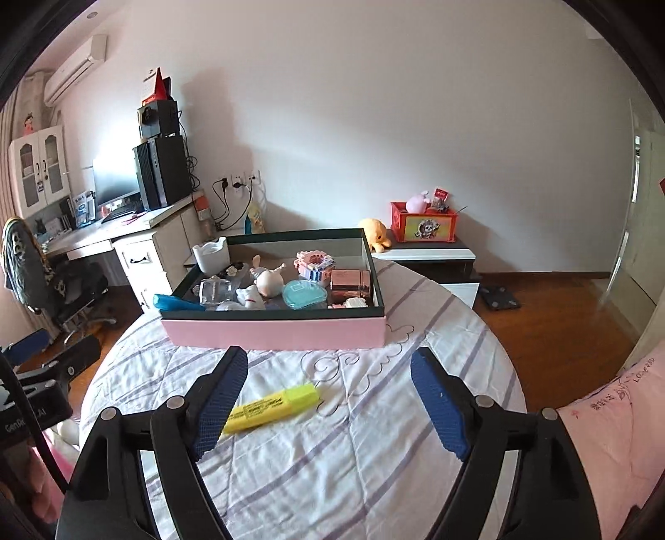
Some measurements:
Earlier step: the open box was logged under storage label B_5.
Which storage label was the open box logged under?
The open box was logged under label B_5.

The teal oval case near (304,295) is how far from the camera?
32.6 centimetres

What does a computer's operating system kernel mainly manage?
Hardware resources and running processes

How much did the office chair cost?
Can't tell from the photo

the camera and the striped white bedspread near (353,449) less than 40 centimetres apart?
Yes

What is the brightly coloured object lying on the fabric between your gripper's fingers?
It is a yellow tube-shaped item with dark writing on it.

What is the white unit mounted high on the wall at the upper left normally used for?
Cooling or heating the room

